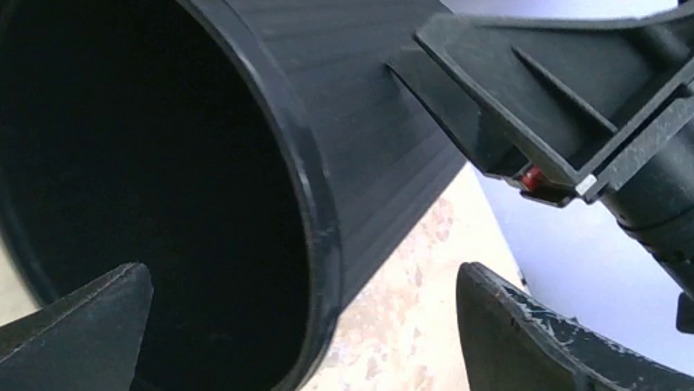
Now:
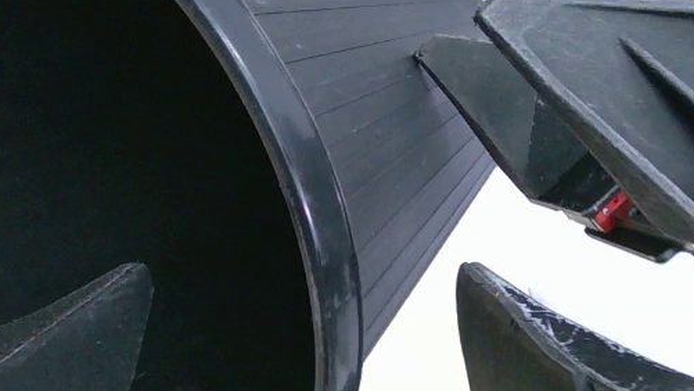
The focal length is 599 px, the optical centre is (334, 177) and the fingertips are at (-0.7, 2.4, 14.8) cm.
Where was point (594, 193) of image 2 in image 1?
[522, 162]
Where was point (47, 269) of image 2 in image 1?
[102, 243]
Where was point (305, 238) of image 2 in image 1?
[303, 204]
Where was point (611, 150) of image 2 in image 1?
[506, 122]
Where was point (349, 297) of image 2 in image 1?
[332, 241]
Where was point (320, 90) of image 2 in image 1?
[312, 93]
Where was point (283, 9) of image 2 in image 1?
[284, 35]
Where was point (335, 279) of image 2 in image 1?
[323, 229]
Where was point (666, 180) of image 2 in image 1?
[542, 142]
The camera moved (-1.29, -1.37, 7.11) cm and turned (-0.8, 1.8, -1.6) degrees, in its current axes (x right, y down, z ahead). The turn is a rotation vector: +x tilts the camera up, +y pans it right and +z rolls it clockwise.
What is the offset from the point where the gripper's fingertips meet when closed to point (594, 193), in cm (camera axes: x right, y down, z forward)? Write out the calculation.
Match in image 1: (522, 162)
Lens distortion: small
Without the rotation = (522, 162) rotated by (0.8, -1.8, 1.6) degrees = (502, 159)
Disparity in x = 502 − 594 = -92 px
Pixels from centre = 502 − 334 = 168 px
Depth = (focal length × move right − pixels from centre × move ahead) / disparity = (599 × (-1.29) − 168 × 7.11) / (-92) = (-772.71 − 1194.48) / (-92) = -1967.19 / (-92) = 21.4 cm
Right of the camera = (x − centre x) × depth / focal length = (594 − 334) × 21.4 / 599 = 9.3 cm
Down from the camera = (y − centre y) × depth / focal length = (193 − 177) × 21.4 / 599 = 0.6 cm
From the fingertips = (right, down, depth) − fingertips = (9.3, 0.6, 21.4) − (-0.7, 2.4, 14.8) = (10.0, -1.8, 6.6) cm
Would closing now pinch that exact spot? no
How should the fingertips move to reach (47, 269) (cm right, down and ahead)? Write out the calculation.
Match in image 1: (102, 243)
Lens distortion: small
Without the rotation = (102, 243) rotated by (0.8, -1.8, 1.6) degrees = (79, 229)
Disparity in y = 229 − 269 = -40 px
Pixels from centre = 229 − 177 = 52 px
Depth = (focal length × move down − pixels from centre × move ahead) / disparity = (599 × (-1.37) − 52 × 7.11) / (-40) = (-820.63 − 369.72) / (-40) = -1190.35 / (-40) = 29.8 cm
Right of the camera = (x − centre x) × depth / focal length = (47 − 334) × 29.8 / 599 = -14.3 cm
Down from the camera = (y − centre y) × depth / focal length = (269 − 177) × 29.8 / 599 = 4.6 cm
From the fingertips = (right, down, depth) − fingertips = (-14.3, 4.6, 29.8) − (-0.7, 2.4, 14.8) = (-13.6, 2.2, 15.0) cm
Would closing now pinch that exact spot? no
